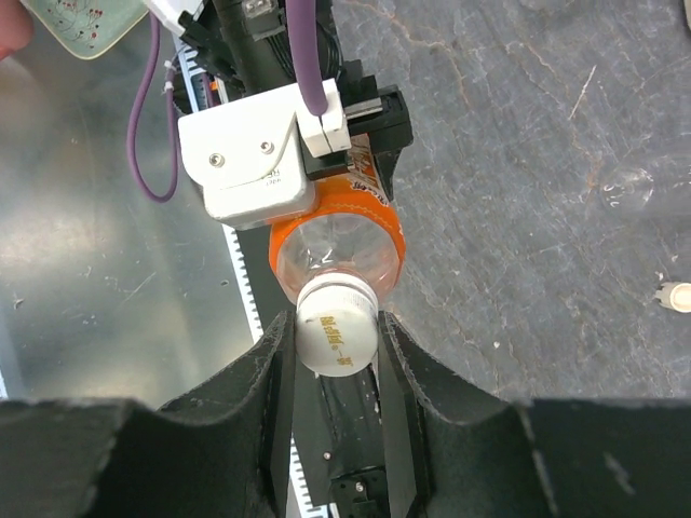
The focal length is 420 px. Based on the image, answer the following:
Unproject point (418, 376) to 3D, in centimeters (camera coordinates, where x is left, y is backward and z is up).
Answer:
(-1.6, -8.8, -2.4)

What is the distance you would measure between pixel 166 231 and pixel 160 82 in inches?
7.18

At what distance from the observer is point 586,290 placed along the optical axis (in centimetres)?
49.2

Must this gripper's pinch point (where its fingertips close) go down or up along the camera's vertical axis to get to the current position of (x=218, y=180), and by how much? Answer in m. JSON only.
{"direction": "up", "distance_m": 0.051}

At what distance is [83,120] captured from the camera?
1.714ft

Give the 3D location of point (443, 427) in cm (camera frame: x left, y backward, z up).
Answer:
(-1.2, -4.9, -2.0)

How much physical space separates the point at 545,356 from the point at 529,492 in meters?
0.524

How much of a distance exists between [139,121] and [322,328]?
0.489 metres

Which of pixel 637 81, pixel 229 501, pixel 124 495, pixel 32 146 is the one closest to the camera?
pixel 124 495

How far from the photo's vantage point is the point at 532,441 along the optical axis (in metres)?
0.034

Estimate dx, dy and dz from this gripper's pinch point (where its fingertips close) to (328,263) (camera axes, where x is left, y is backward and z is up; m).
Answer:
(0.004, -0.020, 0.019)

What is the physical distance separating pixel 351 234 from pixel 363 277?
25mm

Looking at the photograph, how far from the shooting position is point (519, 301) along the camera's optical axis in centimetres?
49.8

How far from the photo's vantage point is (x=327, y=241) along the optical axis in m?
0.174

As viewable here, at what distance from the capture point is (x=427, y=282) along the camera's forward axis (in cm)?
50.5

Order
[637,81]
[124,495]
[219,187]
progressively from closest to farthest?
[124,495] → [219,187] → [637,81]

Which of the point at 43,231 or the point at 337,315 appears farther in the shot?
the point at 43,231

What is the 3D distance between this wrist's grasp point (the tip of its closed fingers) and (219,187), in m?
0.066

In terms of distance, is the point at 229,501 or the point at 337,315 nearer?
the point at 229,501

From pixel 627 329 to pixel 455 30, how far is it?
40.5cm

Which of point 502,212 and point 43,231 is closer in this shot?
point 502,212

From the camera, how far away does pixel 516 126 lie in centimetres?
48.9

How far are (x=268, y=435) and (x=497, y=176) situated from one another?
478 millimetres

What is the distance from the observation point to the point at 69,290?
1.750ft

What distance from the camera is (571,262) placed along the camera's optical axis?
1.614 feet

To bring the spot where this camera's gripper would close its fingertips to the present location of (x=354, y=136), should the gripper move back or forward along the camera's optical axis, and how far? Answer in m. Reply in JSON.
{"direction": "forward", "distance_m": 0.063}

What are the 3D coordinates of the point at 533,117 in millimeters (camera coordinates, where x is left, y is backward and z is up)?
(-221, -487, 166)
